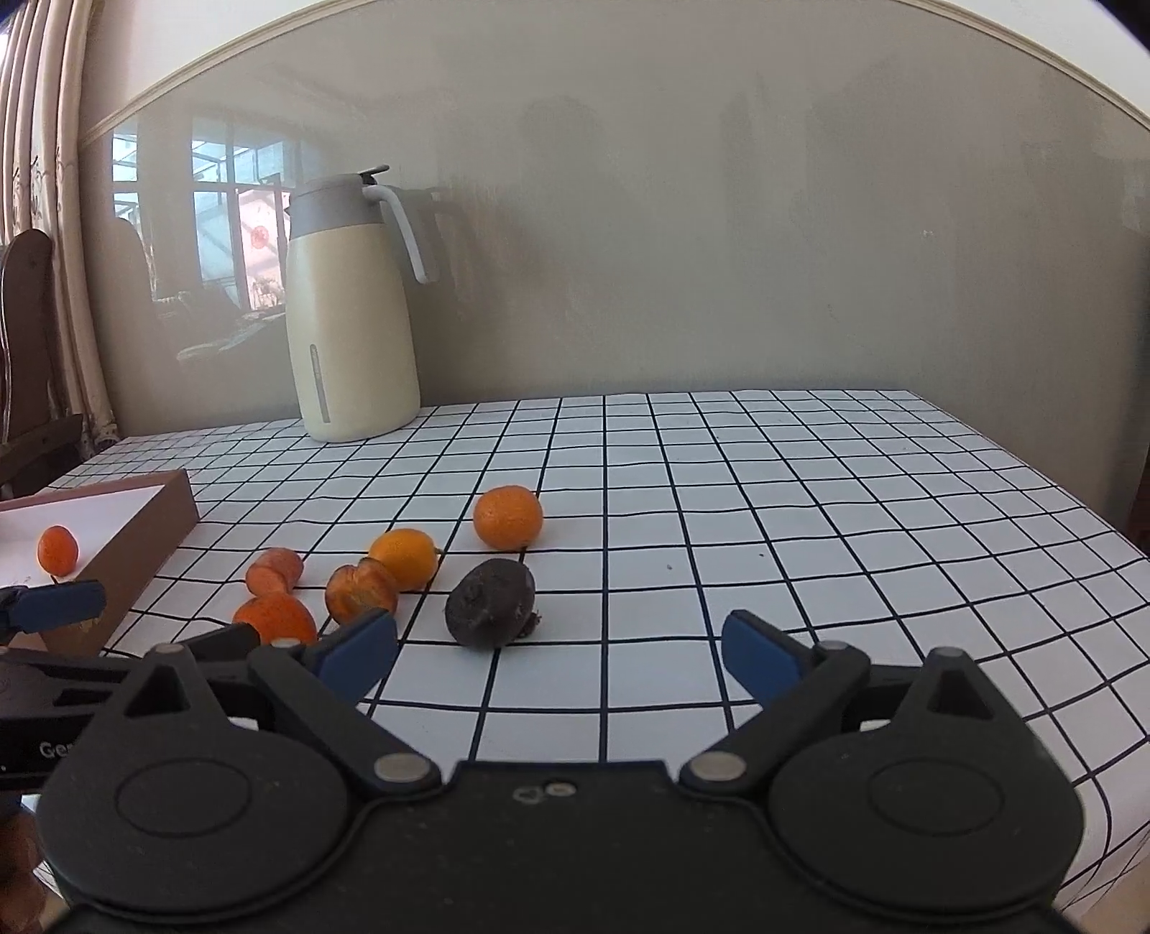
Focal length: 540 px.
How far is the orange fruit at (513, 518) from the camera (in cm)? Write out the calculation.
Real span ≈ 3.9 cm
Edges: (473, 518), (543, 518)
Span in the image = 543 - 473 = 70 px
Depth = focal length · real span / span in the image = 540 · 3.9 / 70 = 30.1 cm
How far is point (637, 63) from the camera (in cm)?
45.5
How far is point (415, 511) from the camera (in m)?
0.364
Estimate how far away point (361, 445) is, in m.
0.503
